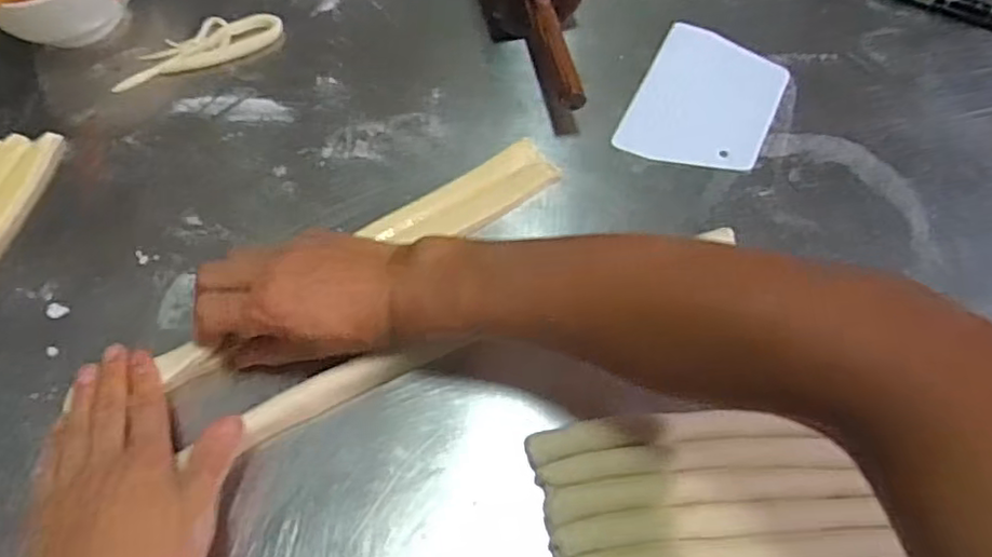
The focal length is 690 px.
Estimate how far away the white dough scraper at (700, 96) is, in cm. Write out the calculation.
Opposite edges: (719, 34), (665, 163)
True size: about 11.2 cm
Size in the image = sqrt((719 - 665)^2 + (163 - 34)^2) = 140 px
Distance from the camera = focal length * true size / size in the image = 690 * 11.2 / 140 = 55.2 cm
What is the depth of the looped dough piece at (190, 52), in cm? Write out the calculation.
Opposite edges: (113, 86), (278, 42)
True size: about 15.6 cm
Size in the image = sqrt((278 - 113)^2 + (86 - 42)^2) = 171 px
Distance from the camera = focal length * true size / size in the image = 690 * 15.6 / 171 = 62.9 cm
